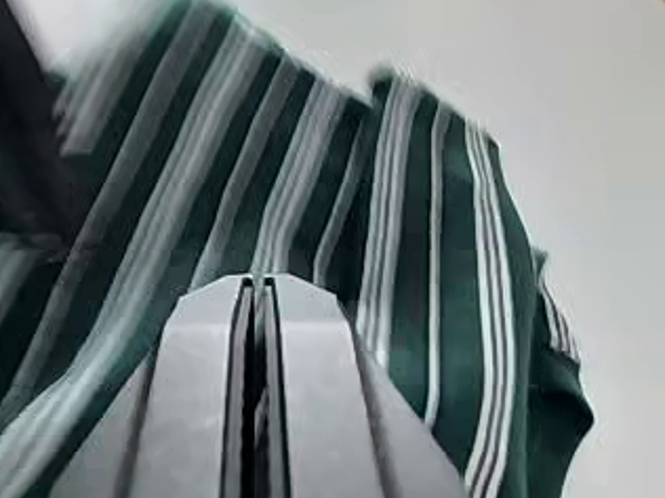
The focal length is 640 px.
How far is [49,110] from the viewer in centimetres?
14.3

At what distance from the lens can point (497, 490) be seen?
0.189 meters

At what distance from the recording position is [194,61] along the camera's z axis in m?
0.241

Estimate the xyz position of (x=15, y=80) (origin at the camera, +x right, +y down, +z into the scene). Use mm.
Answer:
(-71, -38, 136)

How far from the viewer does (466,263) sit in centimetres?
23.6

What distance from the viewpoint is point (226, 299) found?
89mm

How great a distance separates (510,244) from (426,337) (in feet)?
0.214

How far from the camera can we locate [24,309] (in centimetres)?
16.3

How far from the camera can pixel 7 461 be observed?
0.459 feet

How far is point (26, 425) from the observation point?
0.481 ft

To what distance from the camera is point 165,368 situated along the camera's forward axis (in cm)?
7.4

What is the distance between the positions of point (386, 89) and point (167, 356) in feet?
0.751

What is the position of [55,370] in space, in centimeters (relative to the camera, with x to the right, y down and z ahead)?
(-7.1, 3.1, 15.7)

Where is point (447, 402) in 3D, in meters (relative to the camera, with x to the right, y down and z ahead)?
(0.034, 0.047, 0.198)

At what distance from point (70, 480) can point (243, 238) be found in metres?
0.150
